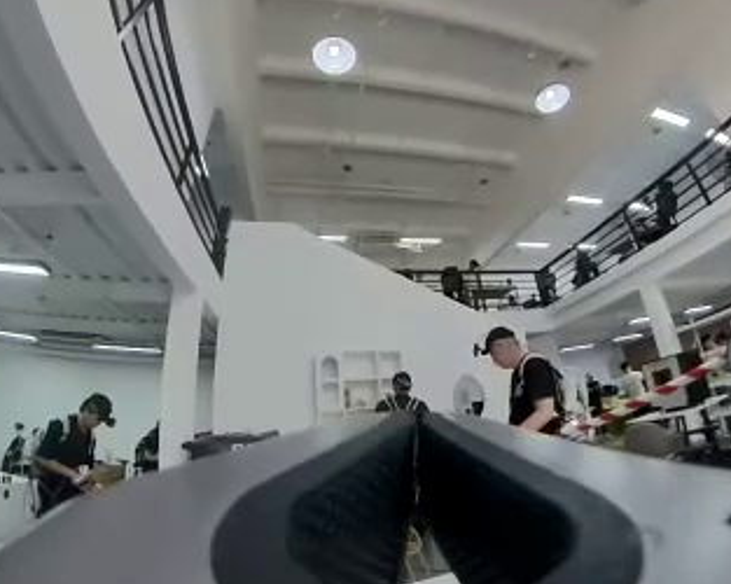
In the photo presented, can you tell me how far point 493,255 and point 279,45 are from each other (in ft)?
25.452

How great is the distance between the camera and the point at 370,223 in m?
9.917

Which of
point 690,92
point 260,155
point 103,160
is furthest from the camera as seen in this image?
point 260,155

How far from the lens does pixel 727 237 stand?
3.136 meters

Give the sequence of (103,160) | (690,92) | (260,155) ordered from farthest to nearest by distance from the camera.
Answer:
(260,155)
(690,92)
(103,160)

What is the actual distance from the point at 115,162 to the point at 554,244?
36.266ft

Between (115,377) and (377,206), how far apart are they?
7.037 meters

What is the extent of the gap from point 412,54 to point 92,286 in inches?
230.56

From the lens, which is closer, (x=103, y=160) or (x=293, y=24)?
(x=103, y=160)

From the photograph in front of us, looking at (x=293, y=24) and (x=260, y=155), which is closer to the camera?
(x=293, y=24)

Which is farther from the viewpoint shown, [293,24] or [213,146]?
[213,146]

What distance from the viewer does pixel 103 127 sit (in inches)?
59.07

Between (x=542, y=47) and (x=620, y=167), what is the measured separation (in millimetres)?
3771

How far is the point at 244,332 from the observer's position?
169.62 inches

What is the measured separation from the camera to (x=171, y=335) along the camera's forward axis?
3.291m

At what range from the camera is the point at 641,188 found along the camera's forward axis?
23.927 feet

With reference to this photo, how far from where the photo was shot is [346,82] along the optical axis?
567.7cm

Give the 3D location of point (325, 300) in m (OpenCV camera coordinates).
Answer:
(-0.512, 0.110, 4.579)

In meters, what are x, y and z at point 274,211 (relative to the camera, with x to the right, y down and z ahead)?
(-2.459, -2.099, 9.195)

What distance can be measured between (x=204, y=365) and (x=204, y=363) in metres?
0.041

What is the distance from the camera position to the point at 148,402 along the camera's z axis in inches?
232.40

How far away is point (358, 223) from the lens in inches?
389.33

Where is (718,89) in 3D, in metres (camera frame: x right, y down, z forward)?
(5.066, -2.777, 3.048)
